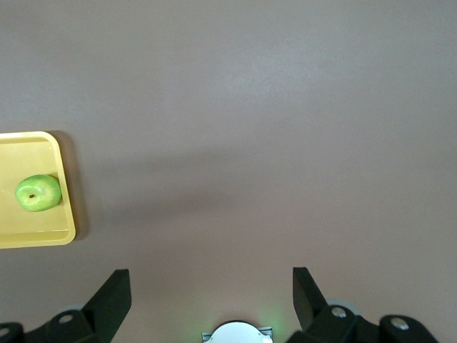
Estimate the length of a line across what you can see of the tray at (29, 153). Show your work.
Physical size ≈ 26.7 cm
Edge pixels: (31, 132), (38, 246)
Apparent size = √((38 − 31)² + (246 − 132)²) = 114 px
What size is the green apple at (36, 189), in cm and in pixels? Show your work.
Physical size ≈ 7.7 cm
Edge pixels: (32, 175), (44, 210)
Apparent size = √((44 − 32)² + (210 − 175)²) = 37 px
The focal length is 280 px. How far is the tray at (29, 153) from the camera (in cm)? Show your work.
Depth = focal length × physical size ÷ apparent size = 280 × 26.7 ÷ 114 = 65.6 cm
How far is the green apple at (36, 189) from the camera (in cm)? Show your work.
Depth = focal length × physical size ÷ apparent size = 280 × 7.7 ÷ 37 = 58.3 cm
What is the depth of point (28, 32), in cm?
56.6
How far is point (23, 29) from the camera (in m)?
0.565
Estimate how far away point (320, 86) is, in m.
0.584
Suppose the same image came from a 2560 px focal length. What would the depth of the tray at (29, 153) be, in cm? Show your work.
Depth = focal length × physical size ÷ apparent size = 2560 × 26.7 ÷ 114 = 599.6 cm
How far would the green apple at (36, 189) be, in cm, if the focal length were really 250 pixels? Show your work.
Depth = focal length × physical size ÷ apparent size = 250 × 7.7 ÷ 37 = 52.0 cm
